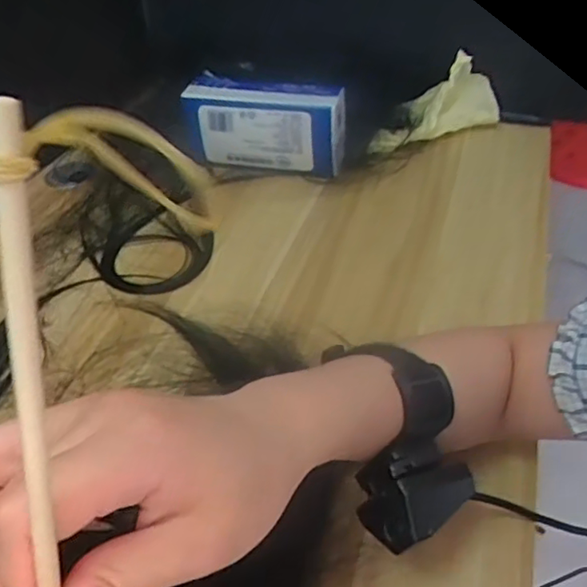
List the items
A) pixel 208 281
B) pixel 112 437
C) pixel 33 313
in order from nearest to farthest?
pixel 33 313 → pixel 112 437 → pixel 208 281

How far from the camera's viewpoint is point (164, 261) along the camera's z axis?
59.8 centimetres

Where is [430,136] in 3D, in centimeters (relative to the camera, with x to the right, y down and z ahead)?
(16.6, -19.0, 74.2)

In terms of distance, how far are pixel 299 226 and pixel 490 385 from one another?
316mm

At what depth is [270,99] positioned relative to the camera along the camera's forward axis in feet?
2.160

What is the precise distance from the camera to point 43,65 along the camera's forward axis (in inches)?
30.04

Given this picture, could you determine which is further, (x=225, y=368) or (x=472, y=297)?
(x=472, y=297)

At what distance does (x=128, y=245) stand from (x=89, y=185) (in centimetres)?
14.8

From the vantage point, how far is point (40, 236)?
2.106ft

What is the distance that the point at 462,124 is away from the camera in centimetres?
75.9

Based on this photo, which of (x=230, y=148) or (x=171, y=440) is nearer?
(x=171, y=440)

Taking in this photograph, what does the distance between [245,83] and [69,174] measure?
0.243 metres

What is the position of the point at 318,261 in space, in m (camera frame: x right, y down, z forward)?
(0.024, -0.030, 0.588)

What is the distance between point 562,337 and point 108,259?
43.5cm

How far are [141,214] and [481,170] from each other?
386 millimetres

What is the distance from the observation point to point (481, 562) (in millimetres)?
354

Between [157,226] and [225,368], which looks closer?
[225,368]

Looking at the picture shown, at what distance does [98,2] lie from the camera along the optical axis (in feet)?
2.066

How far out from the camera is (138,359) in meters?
0.494

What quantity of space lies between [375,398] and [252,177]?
47.0cm

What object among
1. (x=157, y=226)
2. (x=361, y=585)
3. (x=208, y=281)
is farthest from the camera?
(x=157, y=226)

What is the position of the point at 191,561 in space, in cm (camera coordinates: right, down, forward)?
(-3.2, 8.4, 19.1)

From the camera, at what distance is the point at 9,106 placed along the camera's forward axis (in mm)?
114
